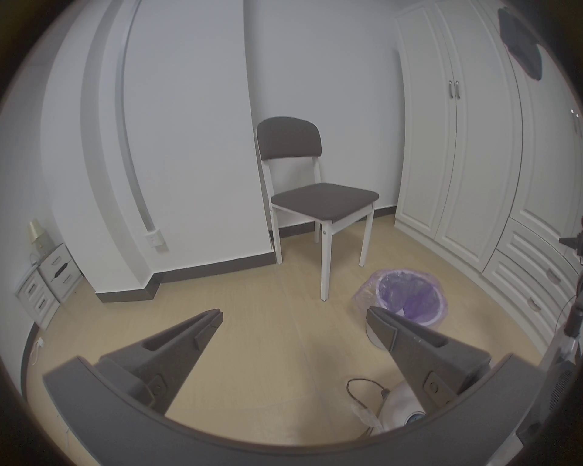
### Measure how far the spot at (224, 357) and the spot at (185, 238) are from each other.
Options: 33.0 cm | 62.0 cm
62.0 cm

### please estimate depth for the spot at (275, 262)
Options: 95.5 cm | 203.2 cm
95.5 cm

### Which is closer: the spot at (279, 186), the spot at (185, 238)?
Options: the spot at (279, 186) | the spot at (185, 238)
the spot at (185, 238)

### Guess how far the spot at (281, 376) is from the lens.
Options: 42.1 cm | 20.6 cm | 10.0 cm
42.1 cm

